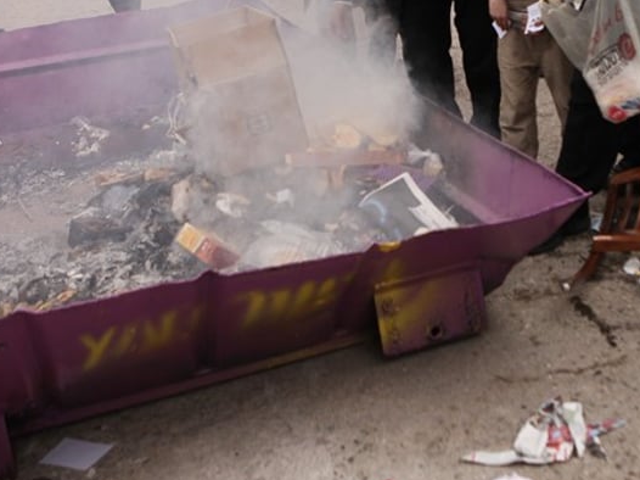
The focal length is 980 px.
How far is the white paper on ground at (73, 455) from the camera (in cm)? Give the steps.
Edges: (41, 463), (113, 444)
Real span ≈ 19.8 cm
Span in the image = √((113 − 41)² + (463 − 444)²) = 74 px
Depth = focal length × real span / span in the image = 980 × 19.8 / 74 = 262.2 cm
